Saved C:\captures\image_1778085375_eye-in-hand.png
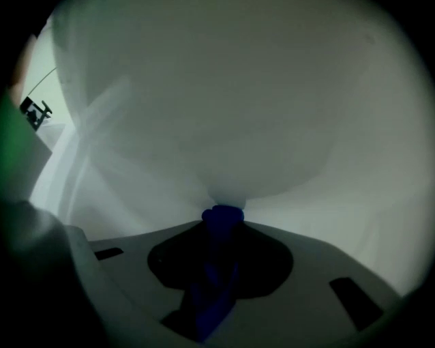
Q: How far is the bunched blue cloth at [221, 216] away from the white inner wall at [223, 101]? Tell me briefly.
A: approx 98 mm
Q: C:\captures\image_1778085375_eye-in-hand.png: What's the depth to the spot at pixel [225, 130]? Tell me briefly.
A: It's about 68 mm away.
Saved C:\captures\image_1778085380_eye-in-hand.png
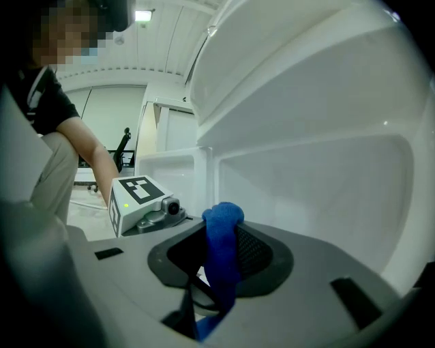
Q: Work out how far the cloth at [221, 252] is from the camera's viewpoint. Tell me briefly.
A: It's 85 mm away.
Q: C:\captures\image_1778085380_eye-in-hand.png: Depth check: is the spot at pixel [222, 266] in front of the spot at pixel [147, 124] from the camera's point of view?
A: yes
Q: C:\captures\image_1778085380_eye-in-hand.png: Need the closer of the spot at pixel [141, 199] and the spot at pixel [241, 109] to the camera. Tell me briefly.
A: The spot at pixel [241, 109].
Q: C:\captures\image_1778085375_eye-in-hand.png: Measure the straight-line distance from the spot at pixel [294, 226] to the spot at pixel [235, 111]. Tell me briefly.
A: approx 126 mm
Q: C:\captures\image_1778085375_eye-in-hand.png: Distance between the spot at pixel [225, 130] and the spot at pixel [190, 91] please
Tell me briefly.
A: Close to 38 mm.
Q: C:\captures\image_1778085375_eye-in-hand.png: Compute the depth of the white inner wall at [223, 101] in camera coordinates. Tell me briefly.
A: About 60 mm.
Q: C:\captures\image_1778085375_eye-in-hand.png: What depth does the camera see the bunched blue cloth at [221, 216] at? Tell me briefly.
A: The depth is 98 mm.
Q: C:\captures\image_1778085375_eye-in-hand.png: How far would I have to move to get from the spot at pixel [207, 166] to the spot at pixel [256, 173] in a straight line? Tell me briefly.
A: That's roughly 40 mm.
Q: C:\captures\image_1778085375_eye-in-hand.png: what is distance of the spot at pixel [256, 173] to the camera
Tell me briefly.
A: Estimated at 78 mm.
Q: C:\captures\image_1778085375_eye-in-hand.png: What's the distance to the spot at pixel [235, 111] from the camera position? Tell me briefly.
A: Approximately 62 mm.
